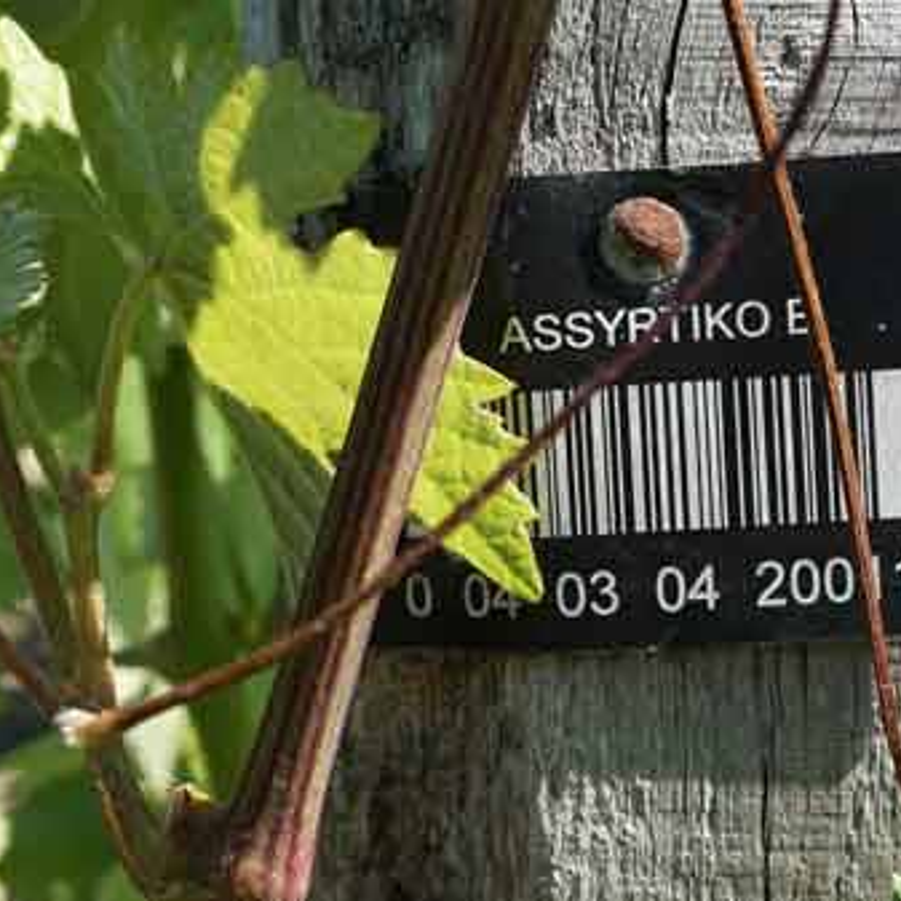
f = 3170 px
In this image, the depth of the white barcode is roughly 386 mm.
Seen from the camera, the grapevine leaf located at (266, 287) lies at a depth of 373 mm.
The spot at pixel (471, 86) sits 348 mm from the camera.
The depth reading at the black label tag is 386 mm.
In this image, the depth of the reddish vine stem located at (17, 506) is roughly 376 mm.
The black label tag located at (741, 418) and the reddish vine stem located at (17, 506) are 87 mm apart.
